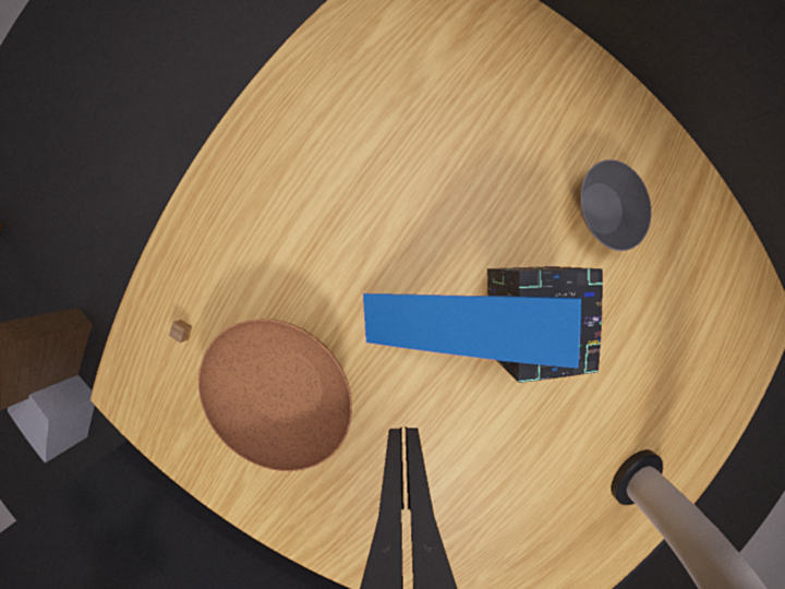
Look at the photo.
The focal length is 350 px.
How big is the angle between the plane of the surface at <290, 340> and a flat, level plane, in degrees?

37

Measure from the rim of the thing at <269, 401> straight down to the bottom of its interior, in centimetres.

4.4

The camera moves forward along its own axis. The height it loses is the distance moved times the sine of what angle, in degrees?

85

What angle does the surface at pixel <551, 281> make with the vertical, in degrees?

90

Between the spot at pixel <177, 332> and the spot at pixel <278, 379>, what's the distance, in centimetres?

13.3

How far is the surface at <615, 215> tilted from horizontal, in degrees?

1

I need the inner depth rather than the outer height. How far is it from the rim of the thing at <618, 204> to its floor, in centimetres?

3.4

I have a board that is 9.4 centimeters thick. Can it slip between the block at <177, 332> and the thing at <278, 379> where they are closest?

no

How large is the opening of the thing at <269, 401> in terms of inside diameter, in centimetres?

16.4

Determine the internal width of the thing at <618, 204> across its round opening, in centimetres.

9.7

